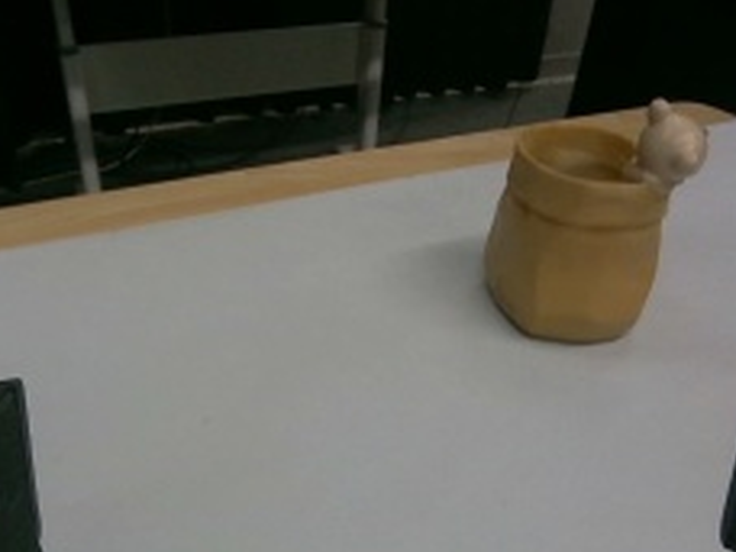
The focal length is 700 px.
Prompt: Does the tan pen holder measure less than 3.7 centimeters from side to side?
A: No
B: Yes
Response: A

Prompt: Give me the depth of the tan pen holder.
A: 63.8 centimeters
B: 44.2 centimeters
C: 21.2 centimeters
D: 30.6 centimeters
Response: D

